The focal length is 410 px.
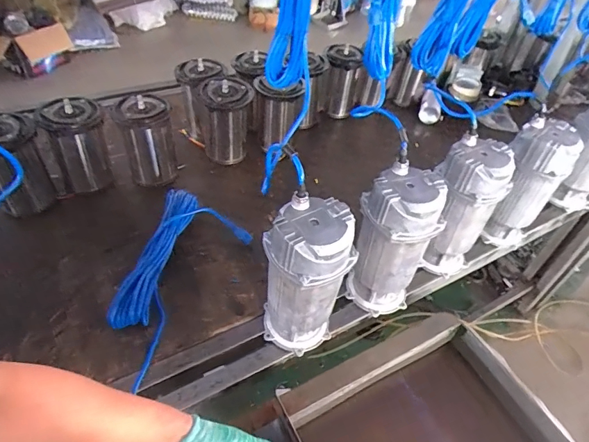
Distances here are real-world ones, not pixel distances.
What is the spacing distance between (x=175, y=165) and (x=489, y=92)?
46.46 inches

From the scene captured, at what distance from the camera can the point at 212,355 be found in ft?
2.549

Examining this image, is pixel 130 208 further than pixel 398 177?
Yes

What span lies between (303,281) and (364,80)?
3.101 feet

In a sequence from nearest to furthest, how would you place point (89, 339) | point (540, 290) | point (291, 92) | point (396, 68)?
point (89, 339) < point (291, 92) < point (396, 68) < point (540, 290)

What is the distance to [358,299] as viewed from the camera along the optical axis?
882 mm

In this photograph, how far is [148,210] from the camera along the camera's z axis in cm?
100.1

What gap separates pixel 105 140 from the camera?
1063 millimetres

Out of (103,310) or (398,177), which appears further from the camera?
(103,310)

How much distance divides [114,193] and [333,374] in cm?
69.2

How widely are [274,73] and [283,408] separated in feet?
2.147

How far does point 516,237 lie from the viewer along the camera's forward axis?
3.457 feet

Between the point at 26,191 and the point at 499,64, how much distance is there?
176.2 centimetres

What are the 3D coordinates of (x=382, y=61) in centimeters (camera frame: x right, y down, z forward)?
(19.7, -35.7, 92.1)

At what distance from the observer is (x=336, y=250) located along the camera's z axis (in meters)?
0.593

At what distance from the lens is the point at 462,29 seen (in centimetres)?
101.5

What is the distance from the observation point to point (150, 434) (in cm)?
51.0

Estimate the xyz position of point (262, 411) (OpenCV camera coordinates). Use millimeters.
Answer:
(-53, 322, 694)

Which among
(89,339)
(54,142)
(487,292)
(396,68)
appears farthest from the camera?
(487,292)

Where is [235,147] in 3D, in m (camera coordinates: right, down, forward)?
(-0.167, -0.209, 1.170)

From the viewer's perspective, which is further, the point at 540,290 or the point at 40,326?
the point at 540,290

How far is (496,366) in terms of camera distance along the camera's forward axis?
0.829 meters

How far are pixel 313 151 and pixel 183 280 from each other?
2.175ft
